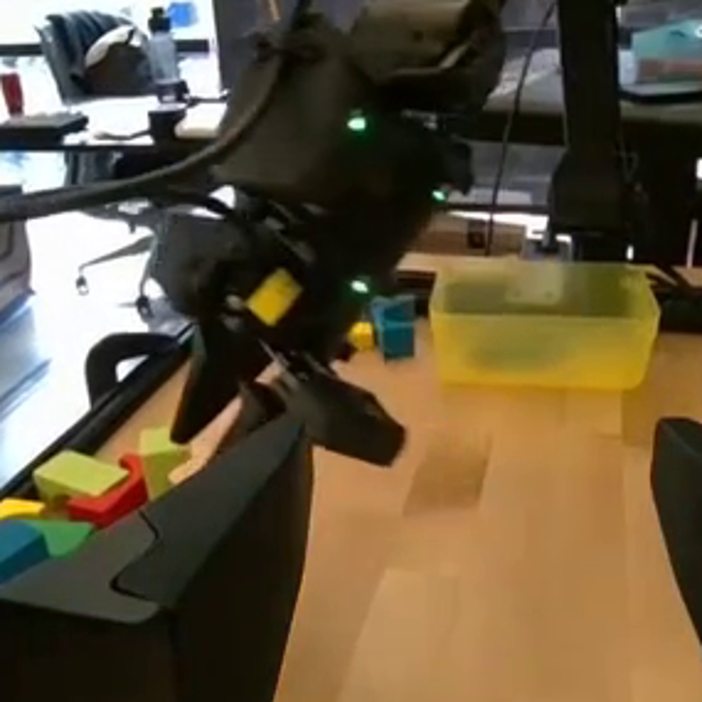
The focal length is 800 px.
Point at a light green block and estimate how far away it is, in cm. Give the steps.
Location: (70, 476)
Endpoints: (35, 482), (120, 467)
Size in pixels = √((120 - 35)² + (482 - 467)²) = 86 px
Physical size ≈ 5.5 cm
Depth = focal length · physical size / size in pixels = 800 · 5.5 / 86 = 51.2 cm
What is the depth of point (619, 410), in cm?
62.3
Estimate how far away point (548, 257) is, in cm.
79.6
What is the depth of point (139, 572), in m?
0.063
